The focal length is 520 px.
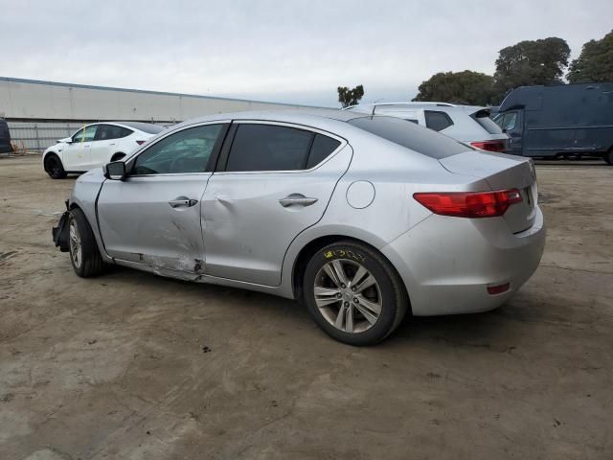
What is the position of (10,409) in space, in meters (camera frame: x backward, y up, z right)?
(-2.74, -0.95, -1.57)

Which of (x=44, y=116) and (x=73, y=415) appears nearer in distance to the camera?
(x=73, y=415)

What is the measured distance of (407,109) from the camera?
8922 millimetres

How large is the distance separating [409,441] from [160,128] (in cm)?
1161

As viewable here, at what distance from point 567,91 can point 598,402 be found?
14545 mm

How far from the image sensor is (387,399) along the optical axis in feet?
9.04

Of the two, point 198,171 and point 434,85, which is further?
point 434,85

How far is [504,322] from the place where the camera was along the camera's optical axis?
146 inches

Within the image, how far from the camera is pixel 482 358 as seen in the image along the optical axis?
3.18m

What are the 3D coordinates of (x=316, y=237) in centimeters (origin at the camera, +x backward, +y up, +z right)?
(-329, -5, 6)

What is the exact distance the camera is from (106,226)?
15.1 feet

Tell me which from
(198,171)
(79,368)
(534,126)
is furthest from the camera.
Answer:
(534,126)

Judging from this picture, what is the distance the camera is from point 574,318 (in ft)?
12.3

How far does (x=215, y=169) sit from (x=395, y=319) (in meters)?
1.74

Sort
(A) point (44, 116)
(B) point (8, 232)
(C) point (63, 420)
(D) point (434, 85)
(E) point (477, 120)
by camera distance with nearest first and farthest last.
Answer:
(C) point (63, 420) → (B) point (8, 232) → (E) point (477, 120) → (A) point (44, 116) → (D) point (434, 85)

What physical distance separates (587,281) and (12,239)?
659cm

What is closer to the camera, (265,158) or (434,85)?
(265,158)

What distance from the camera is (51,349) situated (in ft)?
11.2

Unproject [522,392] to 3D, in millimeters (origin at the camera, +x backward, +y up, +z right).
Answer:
(-2781, -872, 1160)

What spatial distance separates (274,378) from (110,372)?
100 cm

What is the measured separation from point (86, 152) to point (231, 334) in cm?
1087

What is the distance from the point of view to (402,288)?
311 cm

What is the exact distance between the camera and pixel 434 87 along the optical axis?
247ft
